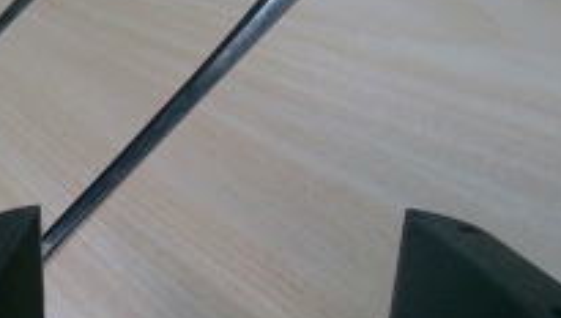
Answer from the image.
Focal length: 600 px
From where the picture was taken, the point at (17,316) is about 8.0cm away.
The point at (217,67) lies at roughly 17.0cm from the camera.
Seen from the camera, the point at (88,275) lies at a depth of 14.6cm.
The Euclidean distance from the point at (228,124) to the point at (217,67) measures 2.0cm.
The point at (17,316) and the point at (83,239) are 7.4cm apart.
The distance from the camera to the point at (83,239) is 15.2cm.
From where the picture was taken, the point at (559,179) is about 13.2cm away.
